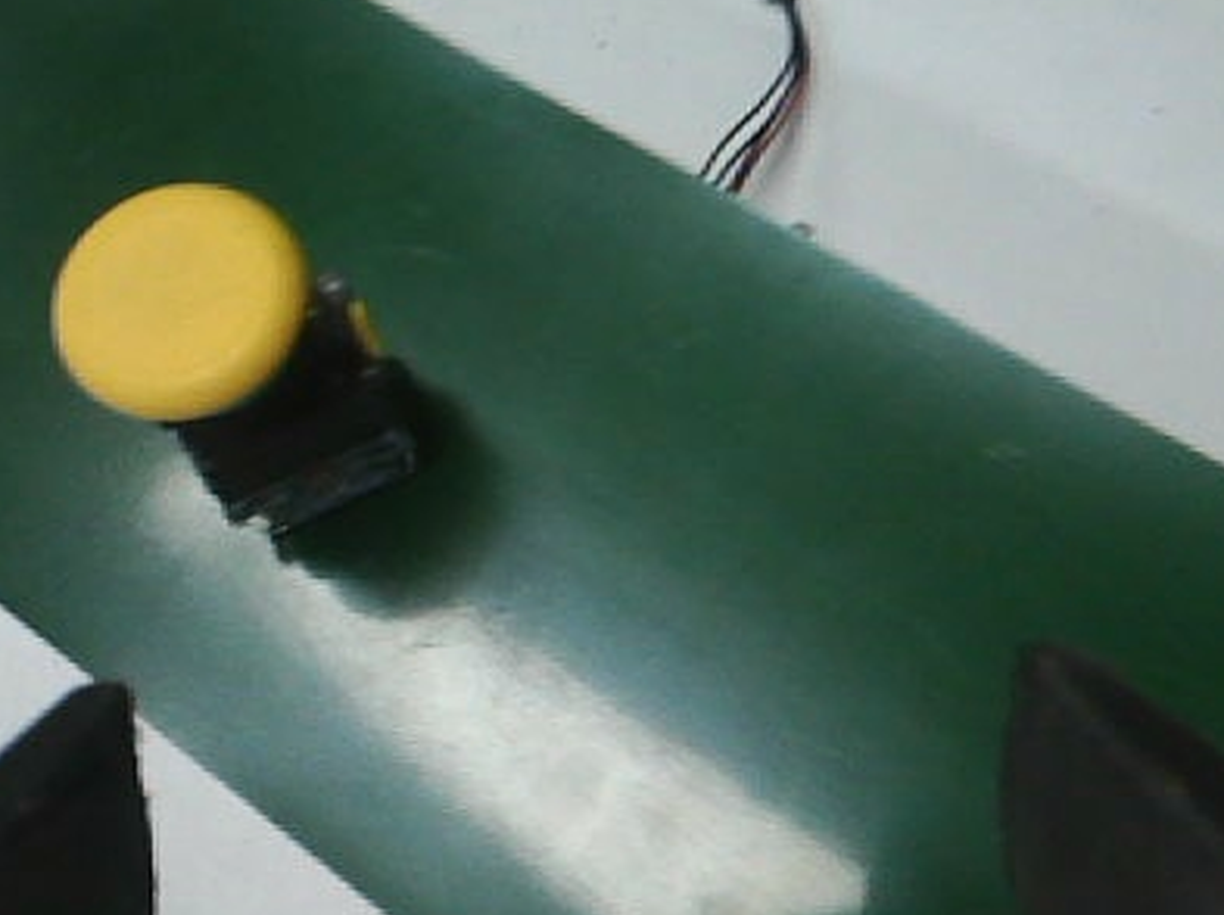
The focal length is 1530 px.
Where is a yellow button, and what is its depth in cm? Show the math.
Pixel: (182, 290)
Edges: (90, 392), (270, 211)
Span in the image = √((270 - 90)² + (392 - 211)²) = 255 px
True span ≈ 3.4 cm
Depth = focal length × true span / span in the image = 1530 × 3.4 / 255 = 20.4 cm
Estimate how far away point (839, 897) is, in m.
0.251
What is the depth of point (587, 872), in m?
0.257
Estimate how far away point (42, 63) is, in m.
0.332
